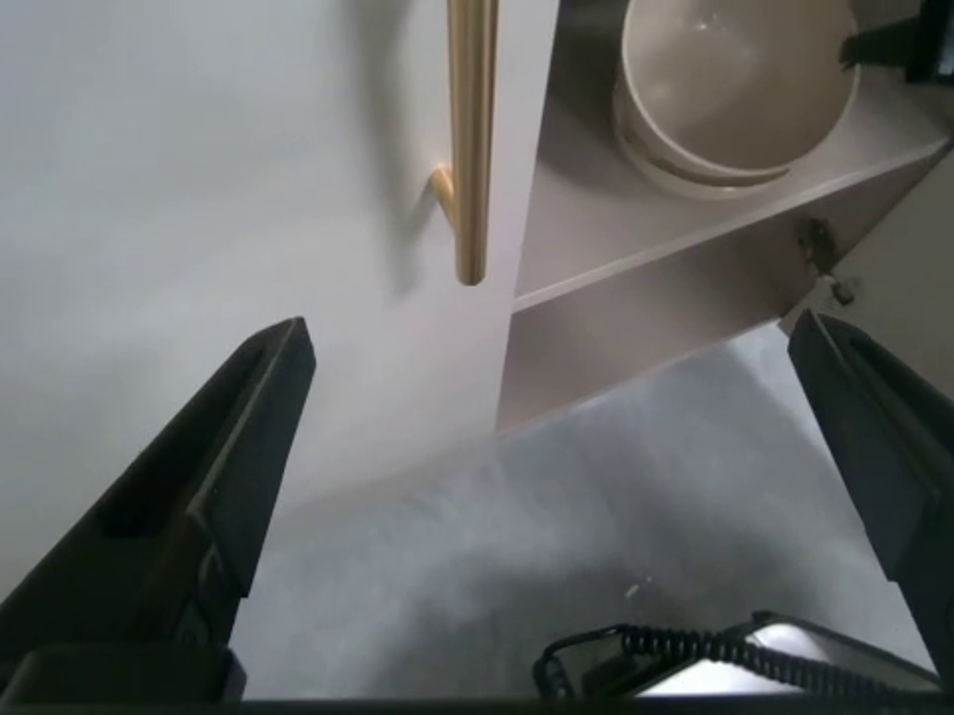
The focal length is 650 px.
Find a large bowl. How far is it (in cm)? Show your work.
Pixel: (736, 90)
Edges: (617, 94), (853, 94)
Size in pixels = 853 − 617 = 236 px
Real size ≈ 14.6 cm
Distance = focal length × real size ÷ size in pixels = 650 × 14.6 ÷ 236 = 40.2 cm
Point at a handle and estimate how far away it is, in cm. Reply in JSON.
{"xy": [462, 179], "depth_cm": 19.7}
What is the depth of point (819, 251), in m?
0.67
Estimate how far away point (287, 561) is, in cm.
70.9
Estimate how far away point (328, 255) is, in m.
0.24
